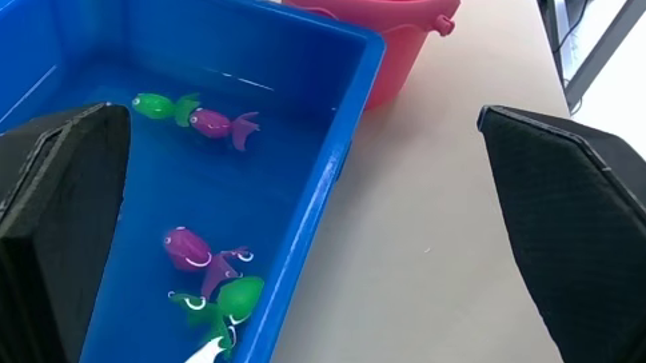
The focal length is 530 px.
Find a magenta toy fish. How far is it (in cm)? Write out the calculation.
Location: (190, 255)
Edges: (184, 227), (231, 278)
Apparent span = √((231 − 184)² + (278 − 227)²) = 69 px
Actual span ≈ 3.4 cm
Distance from the camera = focal length × actual span / apparent span = 530 × 3.4 / 69 = 26.1 cm
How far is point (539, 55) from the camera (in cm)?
44.6
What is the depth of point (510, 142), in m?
0.090
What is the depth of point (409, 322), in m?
0.261
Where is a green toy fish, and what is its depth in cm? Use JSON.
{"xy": [235, 303], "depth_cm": 23.4}
